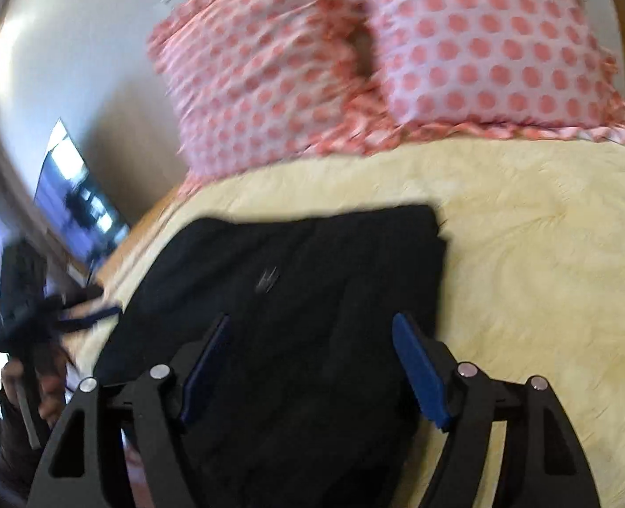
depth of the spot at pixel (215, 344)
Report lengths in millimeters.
Looks like 93 mm.
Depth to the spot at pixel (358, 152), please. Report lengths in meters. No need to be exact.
About 0.36 m.
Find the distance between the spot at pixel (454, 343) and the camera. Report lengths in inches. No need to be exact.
5 in from the camera.
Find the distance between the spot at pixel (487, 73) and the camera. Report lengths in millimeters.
The depth is 230 mm.
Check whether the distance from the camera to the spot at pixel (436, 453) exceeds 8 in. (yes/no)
No
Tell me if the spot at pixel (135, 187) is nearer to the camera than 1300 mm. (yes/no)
Yes
